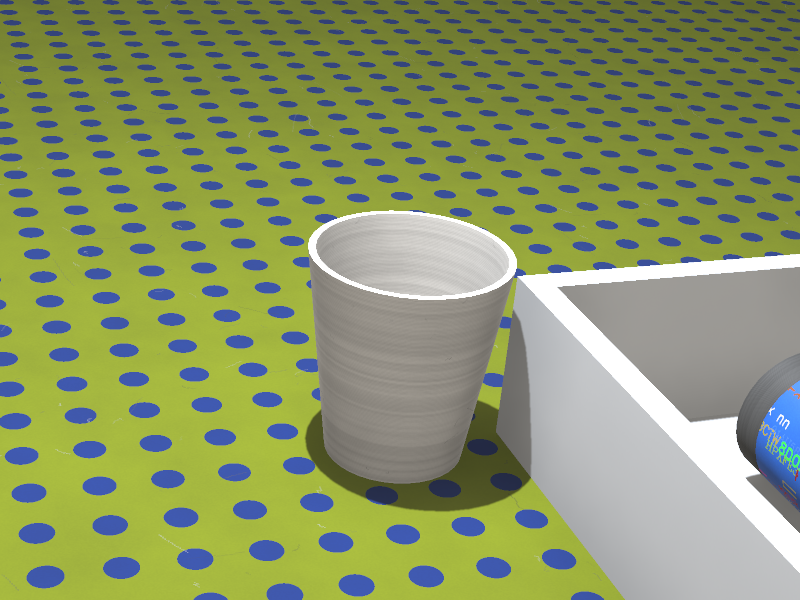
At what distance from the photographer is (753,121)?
3.506 ft

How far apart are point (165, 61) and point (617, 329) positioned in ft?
1.754

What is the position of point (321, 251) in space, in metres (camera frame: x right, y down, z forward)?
(-0.032, -0.020, 0.607)

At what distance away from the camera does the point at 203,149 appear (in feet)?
3.026

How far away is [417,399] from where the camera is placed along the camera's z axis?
1.926 feet

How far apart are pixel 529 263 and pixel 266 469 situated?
0.255 meters

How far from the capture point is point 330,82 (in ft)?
3.478

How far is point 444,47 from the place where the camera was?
1161 millimetres

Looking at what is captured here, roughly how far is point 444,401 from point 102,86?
0.504m

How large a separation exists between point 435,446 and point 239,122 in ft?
1.383

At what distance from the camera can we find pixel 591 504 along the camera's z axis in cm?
57.5

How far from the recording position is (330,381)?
23.63 inches

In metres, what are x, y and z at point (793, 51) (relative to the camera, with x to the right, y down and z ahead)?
(0.324, -0.205, 1.242)

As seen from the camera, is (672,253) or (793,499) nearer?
(793,499)

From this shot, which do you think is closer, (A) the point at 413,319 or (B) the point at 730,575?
(B) the point at 730,575

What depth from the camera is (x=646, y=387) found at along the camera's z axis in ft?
1.790

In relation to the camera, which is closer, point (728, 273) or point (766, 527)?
point (766, 527)
